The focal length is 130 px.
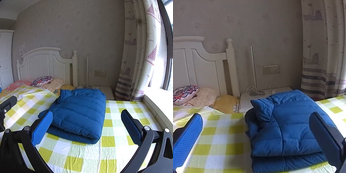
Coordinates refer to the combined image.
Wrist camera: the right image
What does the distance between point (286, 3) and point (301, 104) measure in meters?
1.150

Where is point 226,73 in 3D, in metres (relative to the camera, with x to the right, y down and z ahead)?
(-0.320, -0.122, 1.230)

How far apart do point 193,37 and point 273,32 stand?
0.811 meters

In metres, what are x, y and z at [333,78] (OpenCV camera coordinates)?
(0.524, -0.048, 0.802)

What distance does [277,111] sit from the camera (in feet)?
1.255

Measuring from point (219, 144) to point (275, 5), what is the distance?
4.180 ft

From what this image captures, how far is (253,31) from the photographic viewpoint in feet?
3.836

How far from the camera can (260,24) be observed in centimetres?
115.4

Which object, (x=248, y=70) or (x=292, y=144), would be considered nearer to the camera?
(x=292, y=144)

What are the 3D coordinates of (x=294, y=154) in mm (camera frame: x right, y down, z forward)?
(89, 173, 282)

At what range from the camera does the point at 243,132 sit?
46.7cm

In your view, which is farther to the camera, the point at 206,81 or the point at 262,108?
the point at 206,81

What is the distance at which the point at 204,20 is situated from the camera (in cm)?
108.8

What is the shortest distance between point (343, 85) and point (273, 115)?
0.521 m

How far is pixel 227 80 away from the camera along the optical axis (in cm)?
124.9

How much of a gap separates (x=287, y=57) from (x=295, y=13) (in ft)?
1.592

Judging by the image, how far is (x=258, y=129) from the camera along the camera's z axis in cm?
34.7

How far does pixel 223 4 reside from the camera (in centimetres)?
106.1

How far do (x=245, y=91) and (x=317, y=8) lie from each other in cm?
106.1

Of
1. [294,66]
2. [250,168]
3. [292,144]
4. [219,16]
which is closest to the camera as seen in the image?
[292,144]

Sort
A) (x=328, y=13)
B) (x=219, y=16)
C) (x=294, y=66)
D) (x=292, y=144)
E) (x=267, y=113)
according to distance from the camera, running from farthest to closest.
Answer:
(x=294, y=66) → (x=219, y=16) → (x=328, y=13) → (x=267, y=113) → (x=292, y=144)

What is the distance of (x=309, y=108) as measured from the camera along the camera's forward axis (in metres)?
0.381

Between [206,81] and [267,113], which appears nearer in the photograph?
[267,113]
